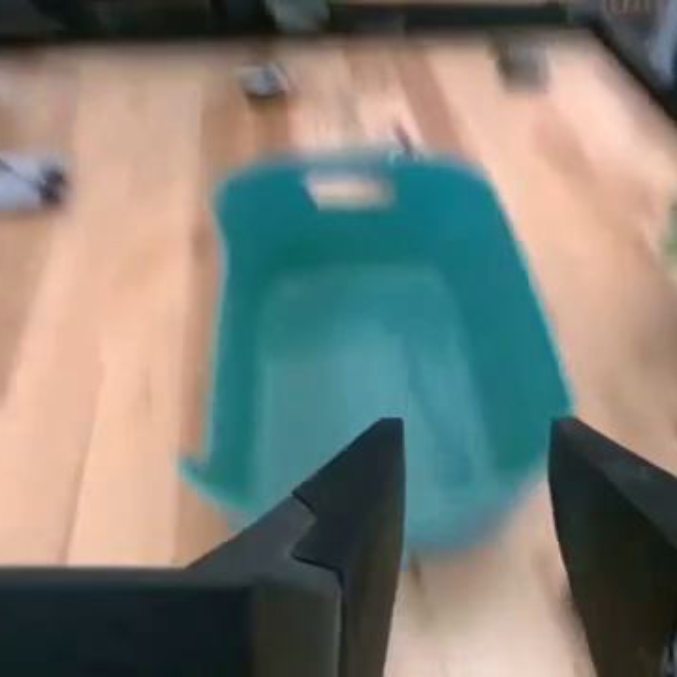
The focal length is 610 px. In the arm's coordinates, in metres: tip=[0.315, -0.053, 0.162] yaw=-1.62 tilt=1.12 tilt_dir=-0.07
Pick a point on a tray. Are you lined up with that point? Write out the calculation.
Tray: pixel (373, 320)
Going straight down, the gripper lands: below the picture
Gap right in the picture ≈ -0.028 m
Gap up in the picture ≈ 0.192 m
Picture right, in the arm's axes = (cos(yaw), sin(yaw)) = (cos(-1.62), sin(-1.62)) = (-0.049, -0.999)
Picture up, in the arm's axes = (-sin(yaw), cos(yaw)) = (0.999, -0.049)
Move = gap right * picture right + gap up * picture up = -0.028 * (-0.049, -0.999) + 0.192 * (0.999, -0.049) = (0.193, 0.019) m
Target = tip + move = (0.315, -0.053) + (0.193, 0.019) = (0.508, -0.034) m
Distance to move = sqrt(0.193^2 + 0.019^2) = 0.194 m
Lined up (within 0.02 m)? 0.194 >= 0.02, so no
